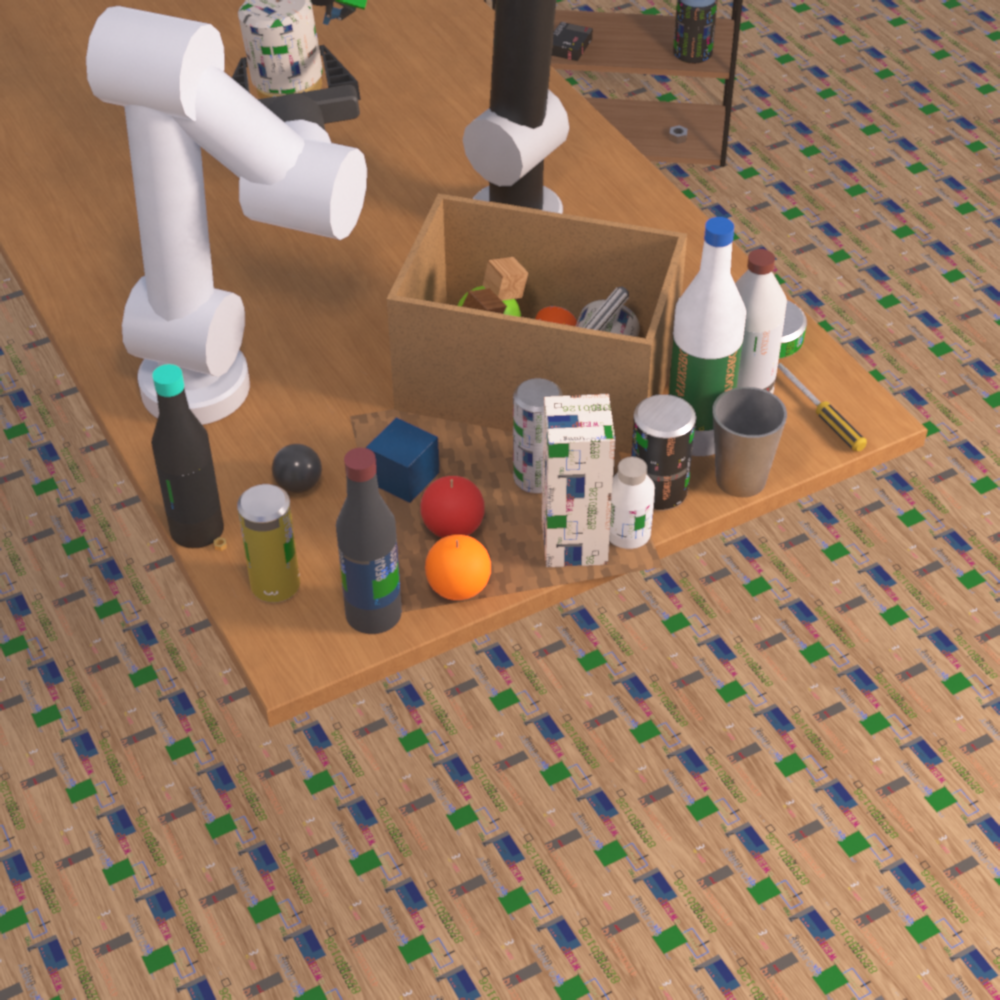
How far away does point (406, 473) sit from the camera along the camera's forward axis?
6.350ft

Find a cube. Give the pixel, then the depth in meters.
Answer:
(405, 459), 1.935 meters

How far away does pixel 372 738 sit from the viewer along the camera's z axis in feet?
9.47

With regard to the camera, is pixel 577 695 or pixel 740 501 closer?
pixel 740 501

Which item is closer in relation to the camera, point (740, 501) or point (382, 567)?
point (382, 567)

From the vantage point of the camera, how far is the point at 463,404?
80.17 inches

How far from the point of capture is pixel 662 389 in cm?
208.3

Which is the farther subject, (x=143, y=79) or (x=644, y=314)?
(x=644, y=314)

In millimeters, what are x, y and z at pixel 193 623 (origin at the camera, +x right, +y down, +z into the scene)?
(-533, 215, 3057)

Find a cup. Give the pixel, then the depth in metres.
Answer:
(746, 438), 1.889 metres

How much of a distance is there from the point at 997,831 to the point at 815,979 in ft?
1.33

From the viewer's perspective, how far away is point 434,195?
236.2 cm

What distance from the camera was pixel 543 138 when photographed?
2178mm

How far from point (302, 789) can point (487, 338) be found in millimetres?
1121

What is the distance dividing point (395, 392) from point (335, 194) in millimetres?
288

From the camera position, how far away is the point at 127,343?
2006mm

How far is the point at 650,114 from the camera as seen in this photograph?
13.404 ft

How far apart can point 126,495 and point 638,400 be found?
1566mm

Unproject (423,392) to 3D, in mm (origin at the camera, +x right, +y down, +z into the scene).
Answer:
(-89, -125, 2040)
